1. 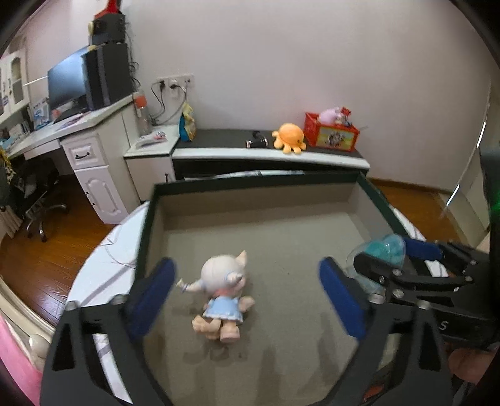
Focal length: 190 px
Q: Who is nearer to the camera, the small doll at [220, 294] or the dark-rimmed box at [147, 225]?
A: The small doll, I think.
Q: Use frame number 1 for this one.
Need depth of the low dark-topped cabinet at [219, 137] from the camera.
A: Around 1105 millimeters.
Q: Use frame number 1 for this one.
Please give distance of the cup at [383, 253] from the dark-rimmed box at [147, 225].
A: Looks like 223 millimeters.
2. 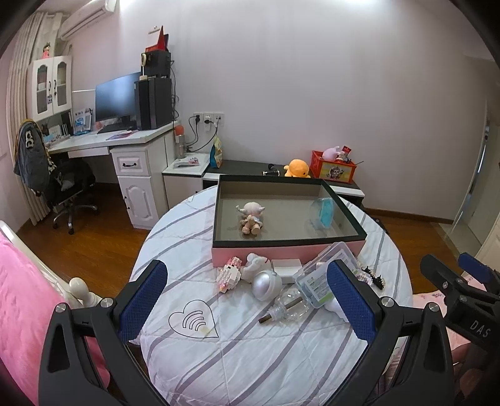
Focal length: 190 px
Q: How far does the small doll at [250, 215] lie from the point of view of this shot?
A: Approximately 350 millimeters.
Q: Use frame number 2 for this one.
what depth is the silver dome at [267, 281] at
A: Depth: 245 millimeters.
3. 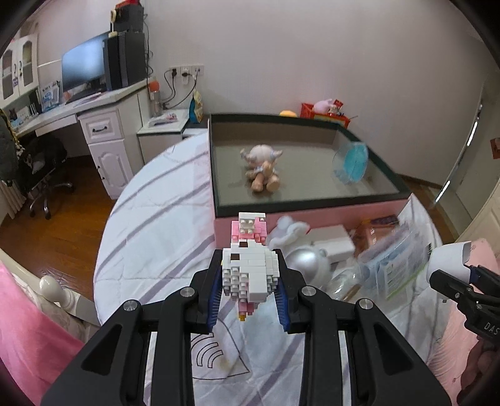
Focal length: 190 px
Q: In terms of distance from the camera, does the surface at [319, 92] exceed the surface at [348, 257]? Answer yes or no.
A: Yes.
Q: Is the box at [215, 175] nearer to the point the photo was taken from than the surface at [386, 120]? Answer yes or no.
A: Yes.
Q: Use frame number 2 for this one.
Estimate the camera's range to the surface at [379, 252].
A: Depth: 339 millimeters.
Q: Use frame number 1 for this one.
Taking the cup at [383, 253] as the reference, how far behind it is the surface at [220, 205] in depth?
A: 100 millimeters.
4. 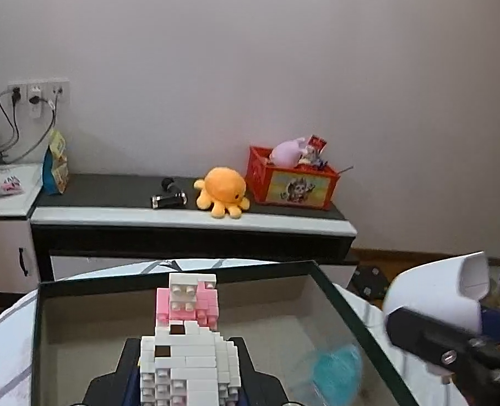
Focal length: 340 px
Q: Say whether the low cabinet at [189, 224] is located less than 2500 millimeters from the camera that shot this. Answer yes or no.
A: Yes.
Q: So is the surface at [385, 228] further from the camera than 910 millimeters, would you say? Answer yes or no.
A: Yes.
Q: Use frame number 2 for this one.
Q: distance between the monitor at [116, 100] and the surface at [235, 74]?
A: Best guess: 1004 millimeters.
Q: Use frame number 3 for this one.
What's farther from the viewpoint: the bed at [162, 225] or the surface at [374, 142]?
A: The surface at [374, 142], by depth.
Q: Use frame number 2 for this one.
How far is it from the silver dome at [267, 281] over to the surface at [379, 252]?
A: Approximately 281 millimeters.
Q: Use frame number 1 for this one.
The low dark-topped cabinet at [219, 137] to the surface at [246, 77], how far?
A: Around 425 millimeters.
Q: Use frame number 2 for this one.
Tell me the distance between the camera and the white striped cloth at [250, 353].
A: That's 188 millimeters.
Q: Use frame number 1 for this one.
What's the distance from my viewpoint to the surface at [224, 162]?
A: 988 millimeters from the camera.
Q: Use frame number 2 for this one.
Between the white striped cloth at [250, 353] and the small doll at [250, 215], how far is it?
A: Estimated: 231 millimeters.
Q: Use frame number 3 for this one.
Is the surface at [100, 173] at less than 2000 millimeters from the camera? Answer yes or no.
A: Yes.
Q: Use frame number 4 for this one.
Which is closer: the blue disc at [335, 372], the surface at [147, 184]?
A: Pretty sure it's the blue disc at [335, 372].
